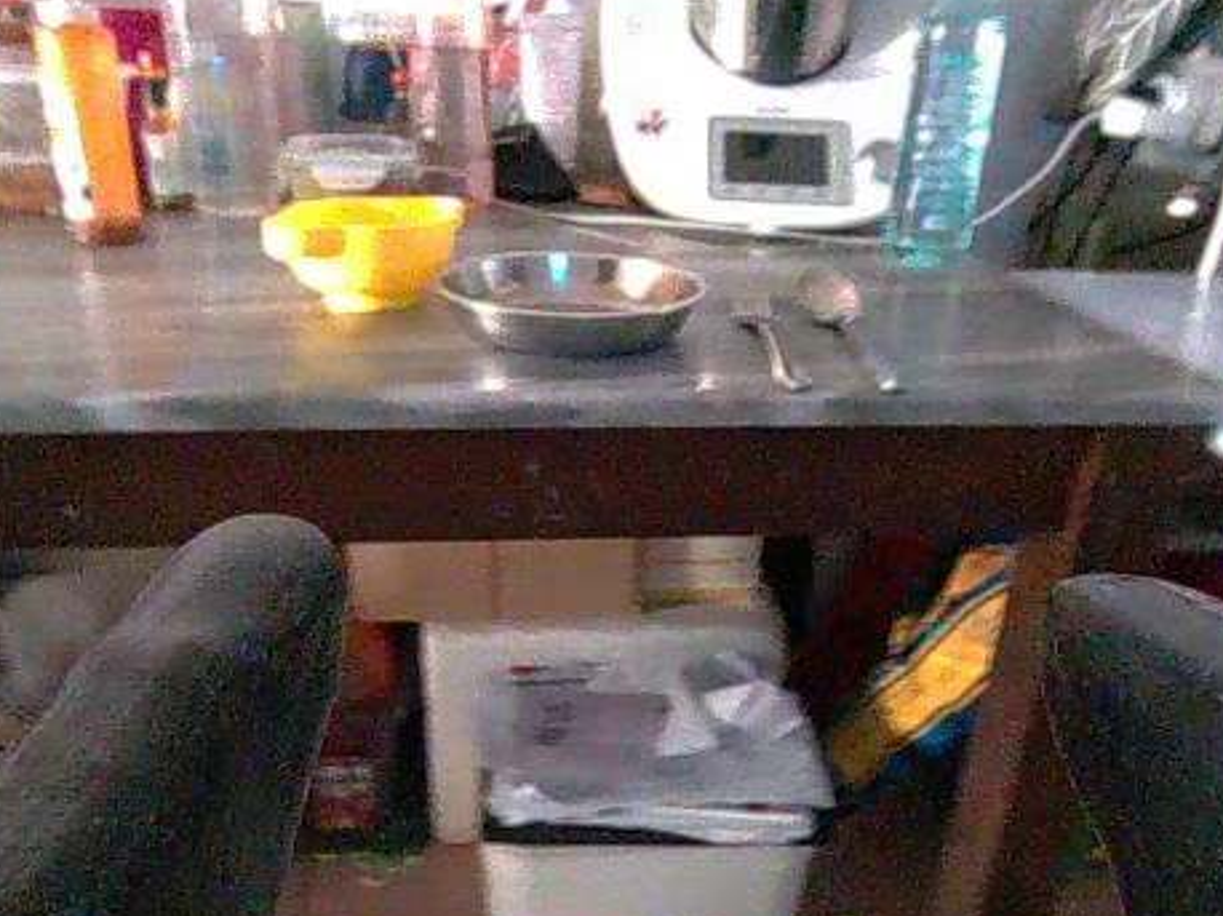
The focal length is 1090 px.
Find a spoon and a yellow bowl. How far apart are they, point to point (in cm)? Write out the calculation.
Spoon: at (829, 292), depth ≈ 70.6 cm
Yellow bowl: at (367, 252), depth ≈ 62.3 cm
Difference in the image plane ≈ 28.1 cm
Depth difference = 70.6 − 62.3 = 8.3 cm
Distance = √(difference in the image plane² + depth difference²) = √(28.1² + 8.3²) = 29.3 cm
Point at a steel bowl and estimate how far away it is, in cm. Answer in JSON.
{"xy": [580, 292], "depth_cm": 68.0}
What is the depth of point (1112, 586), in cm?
9.7
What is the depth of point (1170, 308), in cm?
79.0
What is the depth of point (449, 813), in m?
1.217
